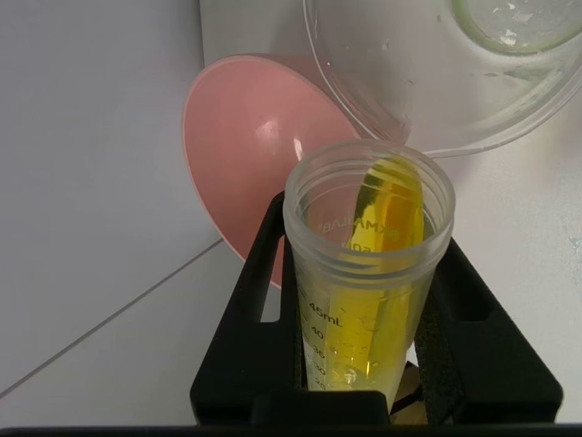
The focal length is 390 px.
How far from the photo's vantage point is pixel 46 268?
0.970 ft

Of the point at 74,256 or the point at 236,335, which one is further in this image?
the point at 74,256

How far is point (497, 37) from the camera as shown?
0.17 m

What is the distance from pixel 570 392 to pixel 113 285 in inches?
14.41

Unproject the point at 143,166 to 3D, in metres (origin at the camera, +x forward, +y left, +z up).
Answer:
(0.323, 0.118, 0.042)

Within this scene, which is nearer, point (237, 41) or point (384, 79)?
point (384, 79)

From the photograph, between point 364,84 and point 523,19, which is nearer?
point 523,19

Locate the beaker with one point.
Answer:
(467, 72)

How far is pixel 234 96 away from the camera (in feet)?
0.78

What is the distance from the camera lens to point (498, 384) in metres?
0.06

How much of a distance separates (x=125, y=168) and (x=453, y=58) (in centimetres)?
24.5

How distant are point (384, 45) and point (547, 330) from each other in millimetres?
208

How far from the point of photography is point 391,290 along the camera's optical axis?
82 millimetres

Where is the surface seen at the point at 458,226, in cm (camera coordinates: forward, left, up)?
(25.1, -11.1, -0.5)

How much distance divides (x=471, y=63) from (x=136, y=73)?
220 millimetres

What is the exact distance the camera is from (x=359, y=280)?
8.1 cm

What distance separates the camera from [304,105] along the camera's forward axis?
0.25 meters

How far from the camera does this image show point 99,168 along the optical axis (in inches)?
11.50
